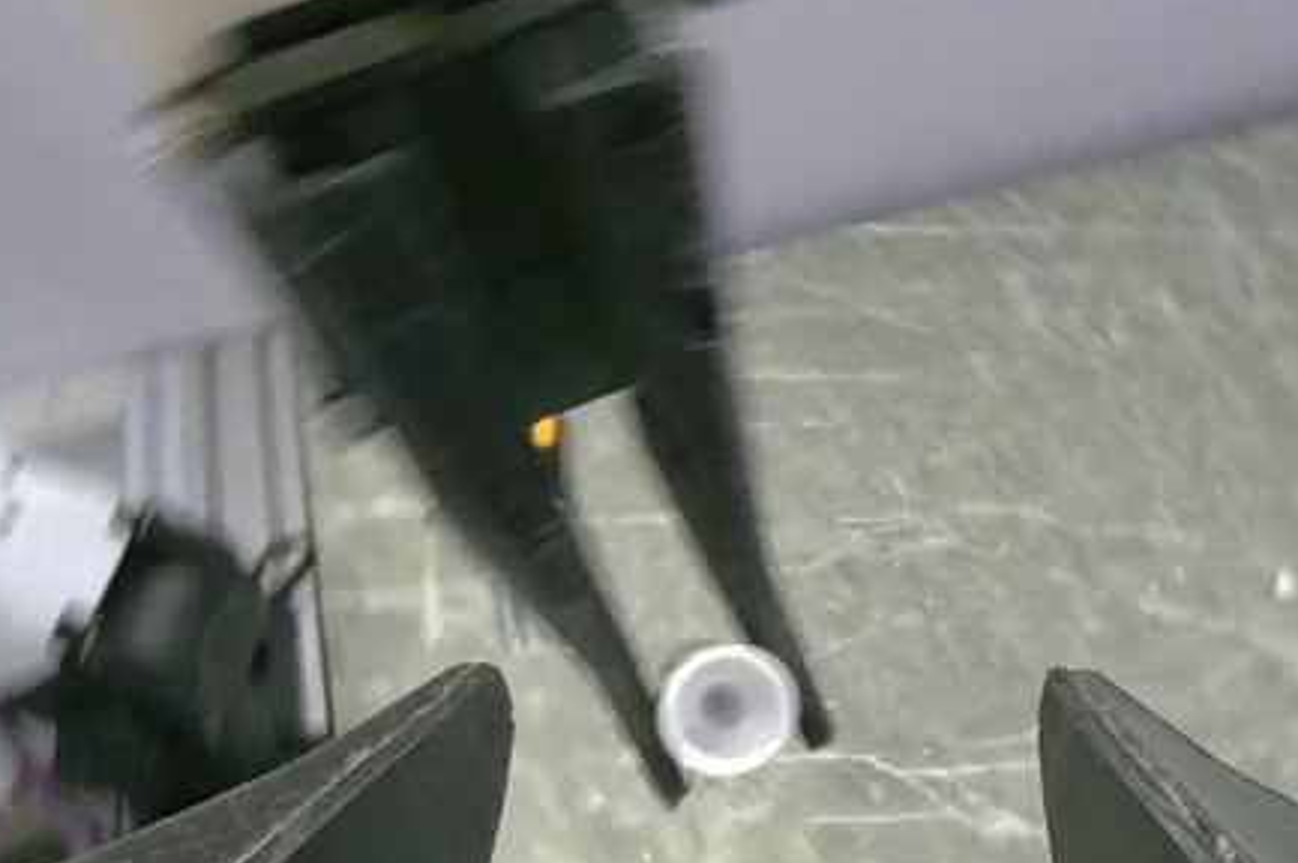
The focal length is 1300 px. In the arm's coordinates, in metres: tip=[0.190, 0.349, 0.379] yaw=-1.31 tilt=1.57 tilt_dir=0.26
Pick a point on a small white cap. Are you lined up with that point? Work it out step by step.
Small white cap: pixel (726, 714)
Where the gripper would land if lowered vertically: below the picture
Offset right in the picture: about -0.011 m
Offset up in the picture: about 0.027 m
Picture right, in the arm's axes = (cos(yaw), sin(yaw)) = (cos(-1.31), sin(-1.31)) = (0.258, -0.966)
Picture up, in the arm's axes = (-sin(yaw), cos(yaw)) = (0.966, 0.258)
Move = offset right * picture right + offset up * picture up = -0.011 * (0.258, -0.966) + 0.027 * (0.966, 0.258) = (0.023, 0.018) m
Goal = tip + move = (0.190, 0.349) + (0.023, 0.018) = (0.213, 0.367) m
Distance to move = sqrt(0.023^2 + 0.018^2) = 0.029 m
Lined up (within 0.02 m)? 0.029 >= 0.02, so no
